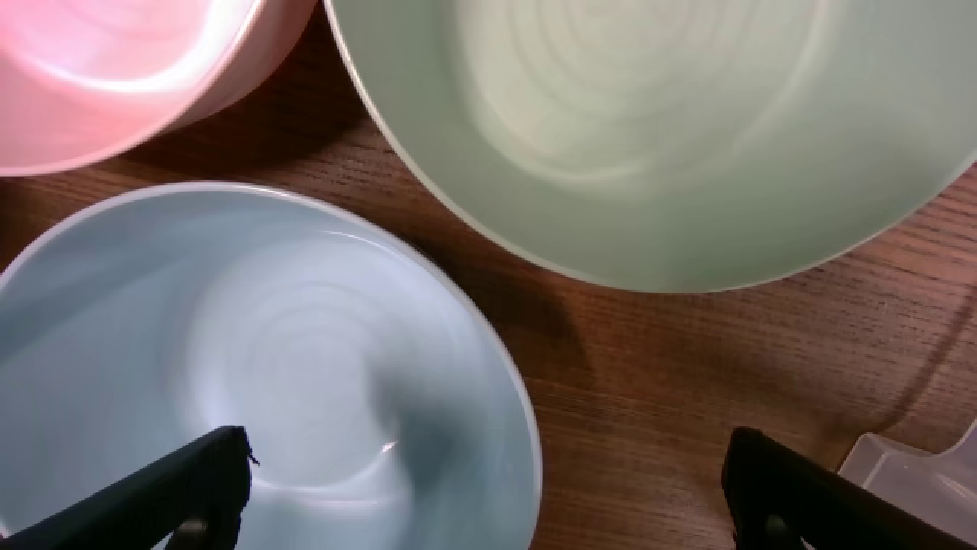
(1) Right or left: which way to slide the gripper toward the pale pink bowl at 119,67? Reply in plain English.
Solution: Horizontally, the pale pink bowl at 119,67 is offset from the gripper to the left.
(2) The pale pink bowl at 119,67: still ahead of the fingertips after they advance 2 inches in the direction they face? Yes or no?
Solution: Yes
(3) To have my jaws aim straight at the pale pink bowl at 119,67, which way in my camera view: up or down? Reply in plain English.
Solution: In this camera frame, the fingers aim at the pale pink bowl at 119,67 once they move up.
